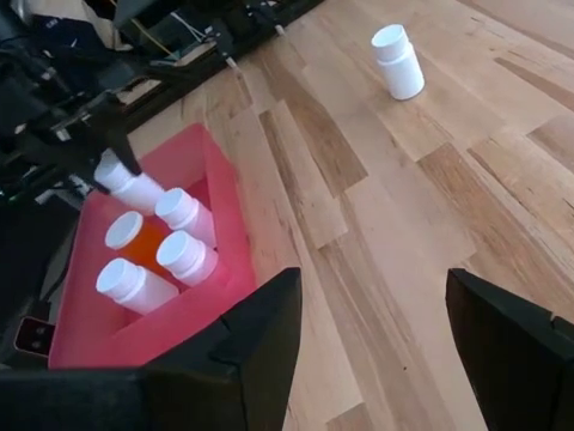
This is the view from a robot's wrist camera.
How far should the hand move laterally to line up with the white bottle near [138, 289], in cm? Left: 20.4 cm.
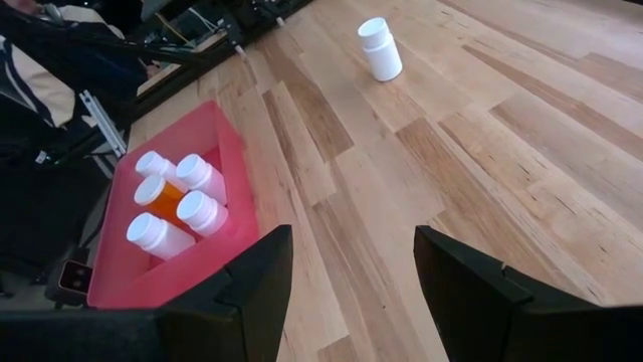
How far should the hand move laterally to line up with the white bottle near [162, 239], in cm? Left: 19.8 cm.
